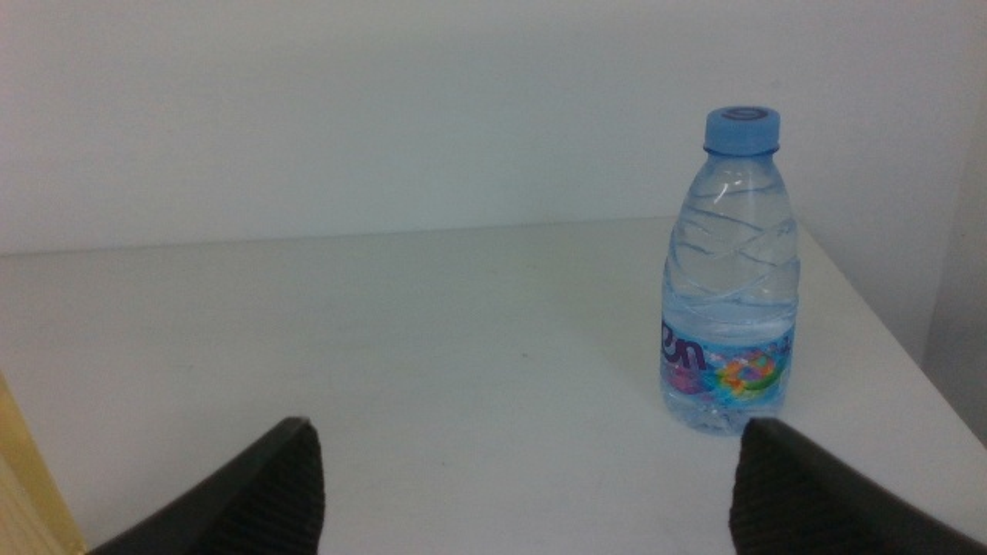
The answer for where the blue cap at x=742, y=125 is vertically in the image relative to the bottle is up.
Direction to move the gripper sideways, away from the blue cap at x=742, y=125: left.
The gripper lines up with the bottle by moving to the right.
